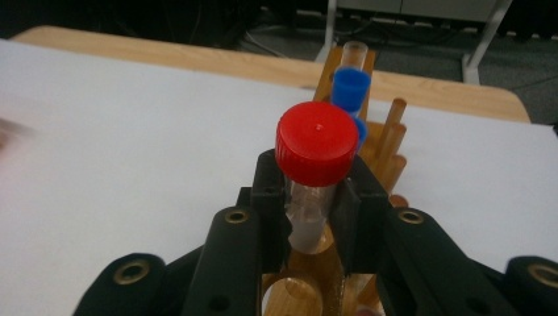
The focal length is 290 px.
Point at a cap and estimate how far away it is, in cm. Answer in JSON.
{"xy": [316, 141], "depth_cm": 7.5}
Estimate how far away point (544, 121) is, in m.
1.226
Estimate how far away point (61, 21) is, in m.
1.180
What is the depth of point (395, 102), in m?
0.202
